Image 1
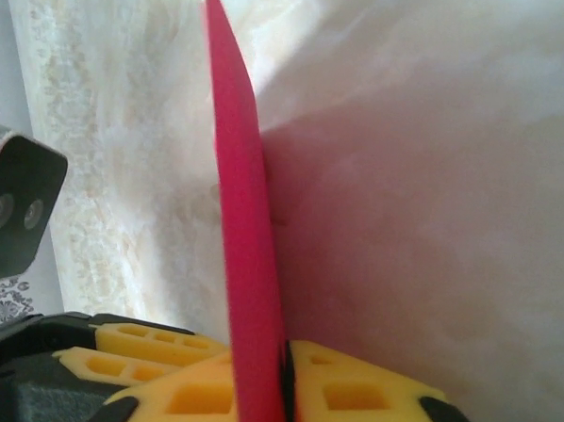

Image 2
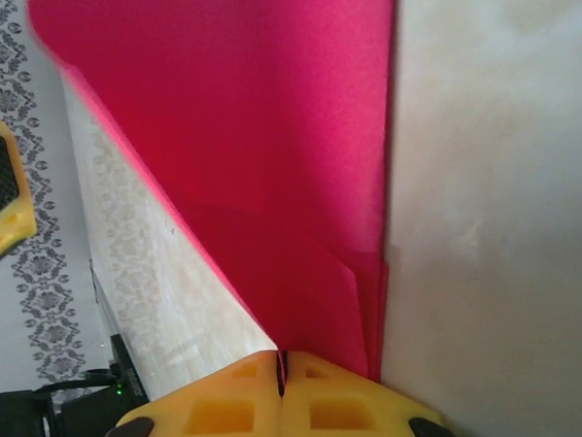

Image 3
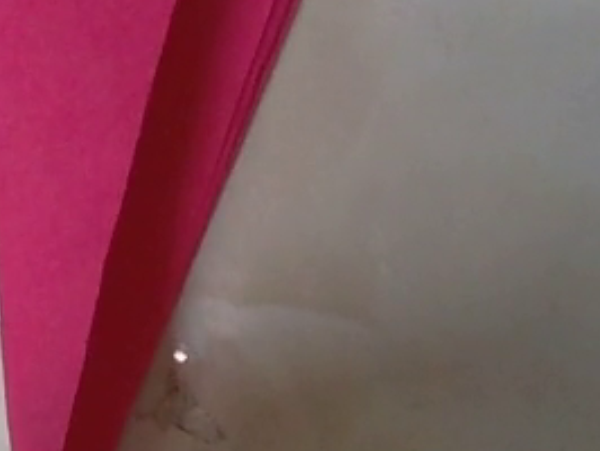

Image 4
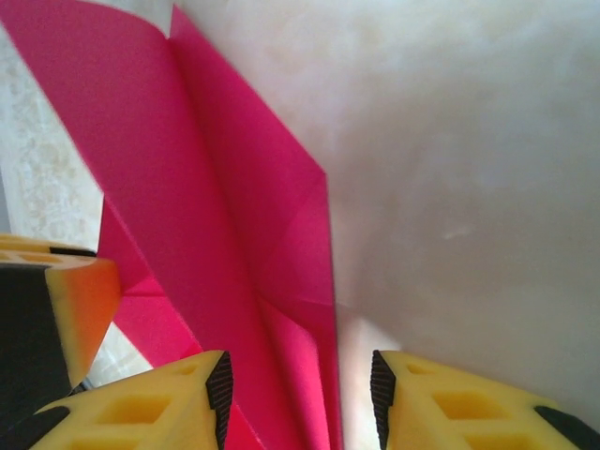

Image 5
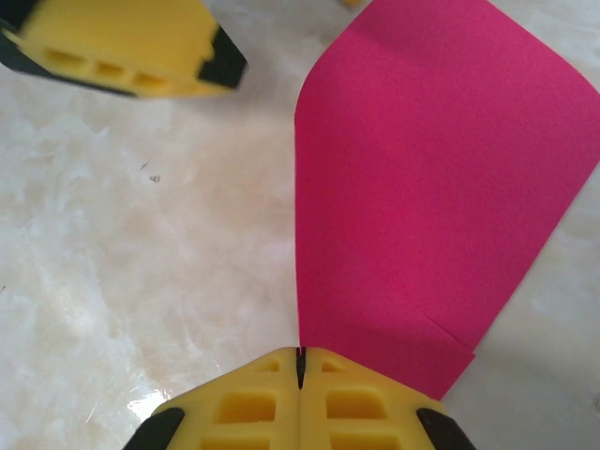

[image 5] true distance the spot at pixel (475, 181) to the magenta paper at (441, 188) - 1.2 cm.
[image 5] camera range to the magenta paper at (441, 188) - 13.2 cm.
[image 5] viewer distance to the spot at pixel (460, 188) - 13.0 cm.
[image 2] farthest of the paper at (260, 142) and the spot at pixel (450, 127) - The paper at (260, 142).
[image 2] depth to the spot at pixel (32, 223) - 10.1 cm.
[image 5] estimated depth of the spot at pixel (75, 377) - 13.9 cm.
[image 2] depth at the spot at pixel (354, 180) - 7.0 cm.
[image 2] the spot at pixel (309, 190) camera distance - 7.6 cm.
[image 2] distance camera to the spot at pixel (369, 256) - 7.1 cm.
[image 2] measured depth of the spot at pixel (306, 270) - 8.2 cm.
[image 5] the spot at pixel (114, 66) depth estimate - 11.5 cm.
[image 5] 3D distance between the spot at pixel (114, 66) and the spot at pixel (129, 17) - 1.6 cm.
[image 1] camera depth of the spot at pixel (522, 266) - 6.4 cm.
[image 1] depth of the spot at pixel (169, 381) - 6.8 cm.
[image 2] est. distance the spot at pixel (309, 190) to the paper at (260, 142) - 1.3 cm.
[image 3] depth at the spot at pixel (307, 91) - 8.0 cm.
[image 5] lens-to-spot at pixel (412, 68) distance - 14.9 cm.
